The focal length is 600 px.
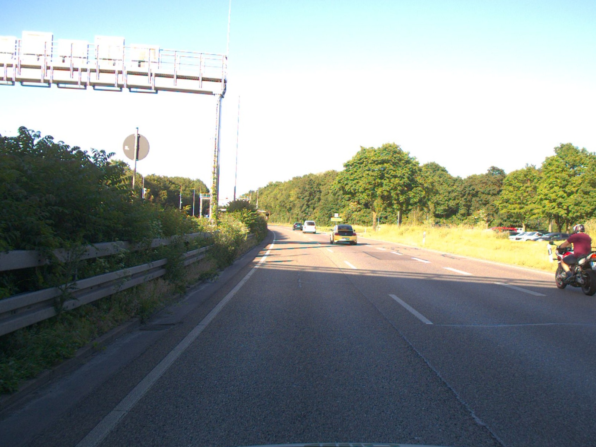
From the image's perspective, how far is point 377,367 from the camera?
6.37 meters

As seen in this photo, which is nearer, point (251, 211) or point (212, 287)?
point (212, 287)

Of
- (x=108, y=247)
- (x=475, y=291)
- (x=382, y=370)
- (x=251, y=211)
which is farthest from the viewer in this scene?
(x=251, y=211)

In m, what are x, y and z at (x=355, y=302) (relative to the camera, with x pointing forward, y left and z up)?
(11.72, -1.12, -1.46)

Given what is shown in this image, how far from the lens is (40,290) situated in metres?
6.32

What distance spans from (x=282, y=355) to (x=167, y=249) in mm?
6289

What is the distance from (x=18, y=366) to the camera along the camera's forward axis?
5.26 metres

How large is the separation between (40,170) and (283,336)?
3776mm

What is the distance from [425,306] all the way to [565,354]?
166 inches

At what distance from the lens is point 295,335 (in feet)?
26.8

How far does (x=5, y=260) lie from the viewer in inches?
237

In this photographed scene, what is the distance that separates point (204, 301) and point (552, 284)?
9808 millimetres

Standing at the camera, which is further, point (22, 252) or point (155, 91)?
point (155, 91)

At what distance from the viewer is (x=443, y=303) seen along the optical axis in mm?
11577

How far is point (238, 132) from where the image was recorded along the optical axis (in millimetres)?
43480

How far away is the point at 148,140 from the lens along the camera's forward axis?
57.8 ft

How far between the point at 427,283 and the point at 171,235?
21.8 ft

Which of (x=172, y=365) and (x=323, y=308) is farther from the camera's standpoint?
(x=323, y=308)

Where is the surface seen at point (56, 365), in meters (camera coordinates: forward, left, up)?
(6.16, 2.43, -1.36)

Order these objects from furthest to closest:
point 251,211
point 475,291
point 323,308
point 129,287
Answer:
point 251,211 > point 475,291 > point 323,308 > point 129,287

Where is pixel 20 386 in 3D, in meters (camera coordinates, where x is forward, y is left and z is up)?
(5.32, 2.40, -1.35)

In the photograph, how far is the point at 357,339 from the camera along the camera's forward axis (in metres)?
7.91

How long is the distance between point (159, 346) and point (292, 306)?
406 cm
